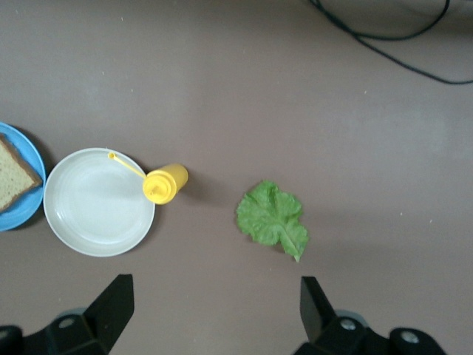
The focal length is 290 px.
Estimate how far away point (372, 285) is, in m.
0.582
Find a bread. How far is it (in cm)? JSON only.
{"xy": [9, 174], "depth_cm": 50.0}
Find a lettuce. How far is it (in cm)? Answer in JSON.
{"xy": [272, 217], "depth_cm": 54.4}
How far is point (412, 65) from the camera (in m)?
0.531
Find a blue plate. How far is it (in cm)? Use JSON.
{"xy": [25, 208], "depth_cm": 52.5}
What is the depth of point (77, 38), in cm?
50.1
